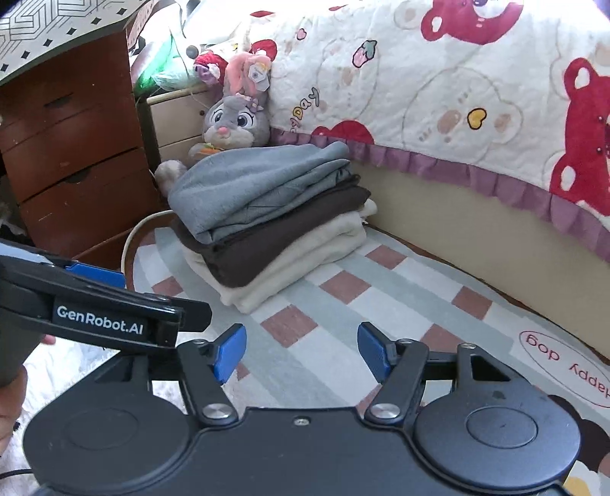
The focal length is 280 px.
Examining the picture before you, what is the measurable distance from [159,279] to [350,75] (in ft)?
1.910

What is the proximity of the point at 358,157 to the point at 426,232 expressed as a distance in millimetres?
215

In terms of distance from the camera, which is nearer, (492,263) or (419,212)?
(492,263)

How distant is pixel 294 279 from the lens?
467 mm

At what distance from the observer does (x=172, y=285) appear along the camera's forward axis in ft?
1.599

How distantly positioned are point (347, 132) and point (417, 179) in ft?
0.653

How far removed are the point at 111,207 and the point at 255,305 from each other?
497 mm

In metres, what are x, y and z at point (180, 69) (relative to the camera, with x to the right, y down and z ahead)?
(-0.371, -0.599, 0.685)

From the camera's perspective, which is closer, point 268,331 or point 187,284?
point 268,331

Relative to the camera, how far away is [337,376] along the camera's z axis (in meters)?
0.317

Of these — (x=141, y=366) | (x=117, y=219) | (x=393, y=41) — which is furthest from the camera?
(x=117, y=219)

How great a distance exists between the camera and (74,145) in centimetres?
47.4

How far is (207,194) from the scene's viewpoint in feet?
1.409

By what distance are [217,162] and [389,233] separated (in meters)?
0.376

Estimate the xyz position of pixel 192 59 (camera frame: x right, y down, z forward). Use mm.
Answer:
(-347, -656, 707)

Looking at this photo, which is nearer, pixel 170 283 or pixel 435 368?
pixel 435 368

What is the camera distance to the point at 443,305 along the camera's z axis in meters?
0.396

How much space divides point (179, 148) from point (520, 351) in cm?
99.5

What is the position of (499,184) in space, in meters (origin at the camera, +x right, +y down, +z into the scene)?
(0.319, -0.123, 0.359)

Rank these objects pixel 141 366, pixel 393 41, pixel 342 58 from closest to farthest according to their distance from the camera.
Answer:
pixel 141 366, pixel 393 41, pixel 342 58

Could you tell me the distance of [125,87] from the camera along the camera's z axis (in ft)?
1.586

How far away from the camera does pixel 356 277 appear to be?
0.466 m

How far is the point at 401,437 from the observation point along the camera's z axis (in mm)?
47
